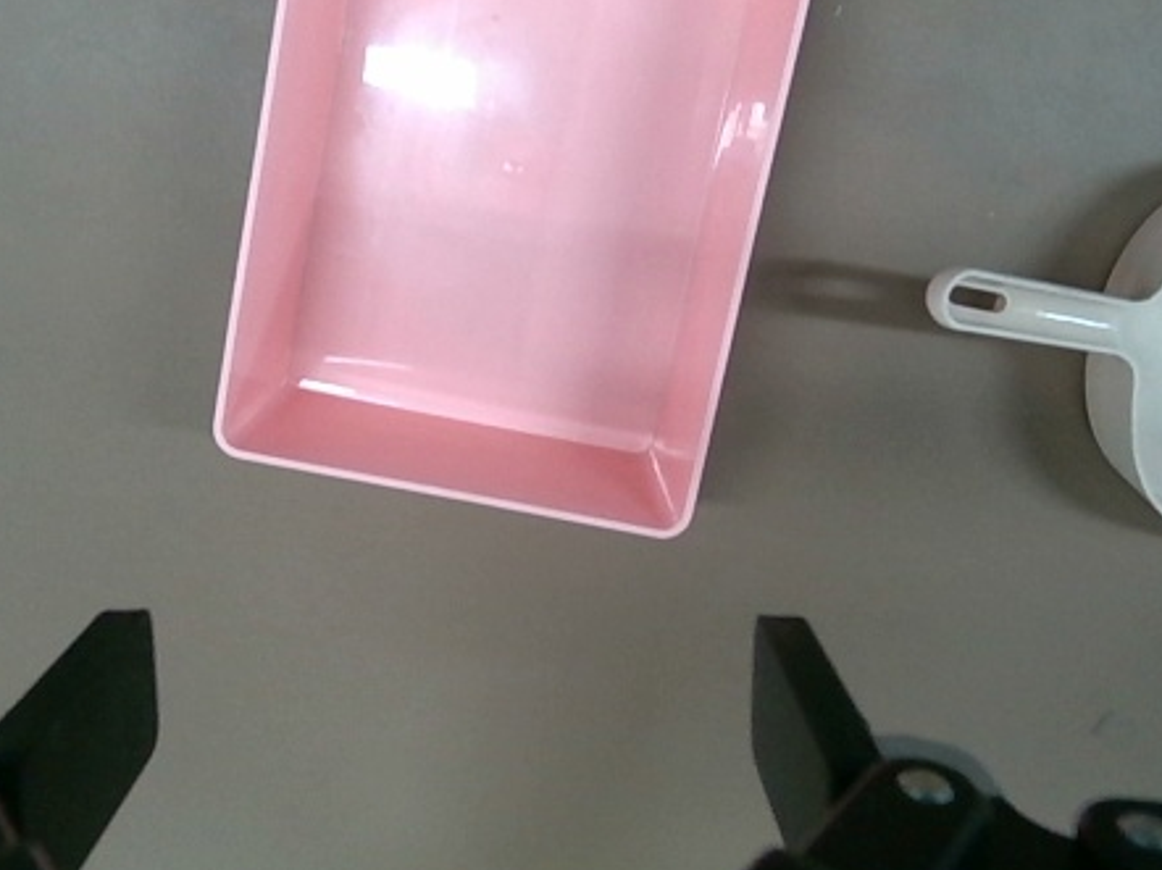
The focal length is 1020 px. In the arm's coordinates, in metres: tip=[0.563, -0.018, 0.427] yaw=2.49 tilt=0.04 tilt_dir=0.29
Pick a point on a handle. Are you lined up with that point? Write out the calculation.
Handle: at (1010, 311)
Spot straight below the gripper: (519, 308)
Error right in the picture ≈ 0.250 m
Error up in the picture ≈ 0.005 m
Picture right, in the arm's axes = (cos(yaw), sin(yaw)) = (cos(2.49), sin(2.49)) = (-0.795, 0.606)
Picture up, in the arm's axes = (-sin(yaw), cos(yaw)) = (-0.606, -0.795)
Move = error right × picture right + error up × picture up = 0.250 × (-0.795, 0.606) + 0.005 × (-0.606, -0.795) = (-0.202, 0.148) m
Target = tip + move = (0.563, -0.018) + (-0.202, 0.148) = (0.361, 0.130) m
Distance to move = √((-0.202)² + 0.148²) = 0.250 m
Lined up (within 0.02 m)? 0.250 ≥ 0.02, so no
